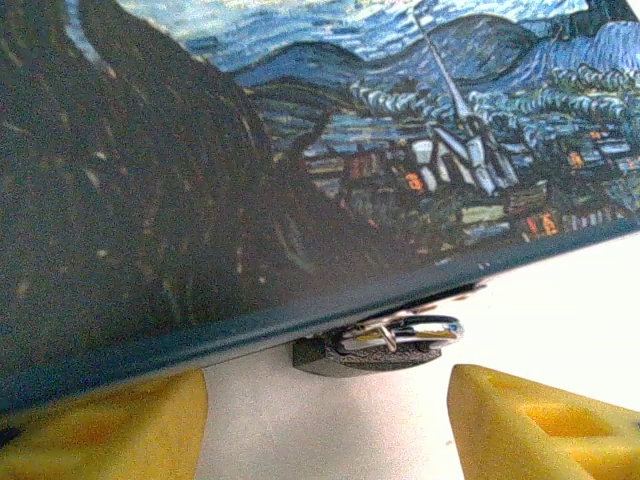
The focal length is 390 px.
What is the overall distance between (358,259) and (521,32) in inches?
2.48

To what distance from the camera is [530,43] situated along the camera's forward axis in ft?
0.272

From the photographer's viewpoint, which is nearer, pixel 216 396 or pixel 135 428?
pixel 135 428

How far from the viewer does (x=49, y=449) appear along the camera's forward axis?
5.9cm

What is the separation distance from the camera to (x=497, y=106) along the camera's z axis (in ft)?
0.254

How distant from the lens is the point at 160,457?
0.070m

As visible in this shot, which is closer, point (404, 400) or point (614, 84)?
point (614, 84)

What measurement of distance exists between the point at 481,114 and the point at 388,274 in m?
0.038

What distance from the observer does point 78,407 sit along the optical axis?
0.071 m

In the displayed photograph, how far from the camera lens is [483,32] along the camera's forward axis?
0.261ft

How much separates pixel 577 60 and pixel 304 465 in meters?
0.121

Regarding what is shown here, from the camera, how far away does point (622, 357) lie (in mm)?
162

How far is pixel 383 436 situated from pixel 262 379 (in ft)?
0.134

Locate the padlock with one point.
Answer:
(385,345)

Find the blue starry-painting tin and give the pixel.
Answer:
(300, 150)

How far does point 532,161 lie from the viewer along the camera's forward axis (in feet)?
0.254

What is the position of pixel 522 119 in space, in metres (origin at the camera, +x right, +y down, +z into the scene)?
(0.041, -0.024, 0.079)

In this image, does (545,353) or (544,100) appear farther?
(545,353)

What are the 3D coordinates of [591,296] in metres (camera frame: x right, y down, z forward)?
(0.118, 0.025, 0.169)
